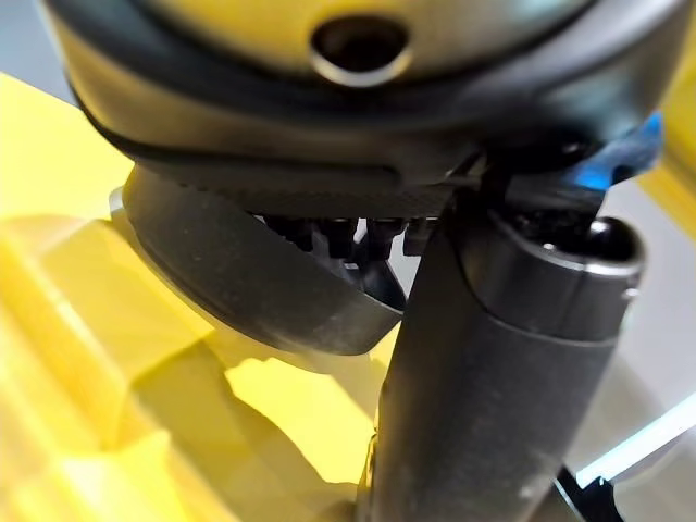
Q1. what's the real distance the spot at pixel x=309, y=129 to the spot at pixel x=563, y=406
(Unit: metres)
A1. roughly 0.065 m

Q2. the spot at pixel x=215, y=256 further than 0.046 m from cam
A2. yes

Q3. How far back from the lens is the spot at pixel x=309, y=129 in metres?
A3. roughly 0.052 m

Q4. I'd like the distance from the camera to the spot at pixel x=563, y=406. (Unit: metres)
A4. roughly 0.060 m

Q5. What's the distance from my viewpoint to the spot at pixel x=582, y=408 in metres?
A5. roughly 0.061 m

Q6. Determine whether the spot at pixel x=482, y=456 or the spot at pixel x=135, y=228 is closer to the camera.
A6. the spot at pixel x=482, y=456

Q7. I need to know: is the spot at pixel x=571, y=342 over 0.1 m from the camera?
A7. no

